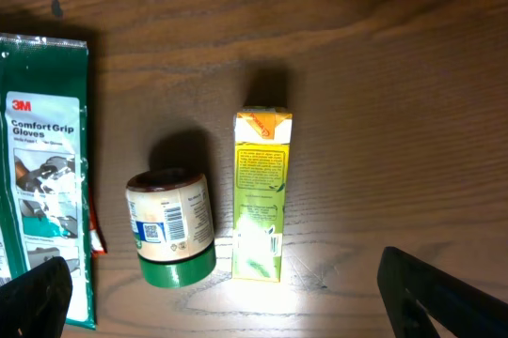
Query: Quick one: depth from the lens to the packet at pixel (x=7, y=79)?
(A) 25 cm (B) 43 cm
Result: A
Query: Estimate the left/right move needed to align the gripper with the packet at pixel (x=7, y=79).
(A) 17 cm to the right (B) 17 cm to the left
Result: B
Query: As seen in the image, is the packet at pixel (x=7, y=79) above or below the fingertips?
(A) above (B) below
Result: A
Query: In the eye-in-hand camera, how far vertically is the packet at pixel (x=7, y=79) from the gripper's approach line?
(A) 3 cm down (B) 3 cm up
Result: B
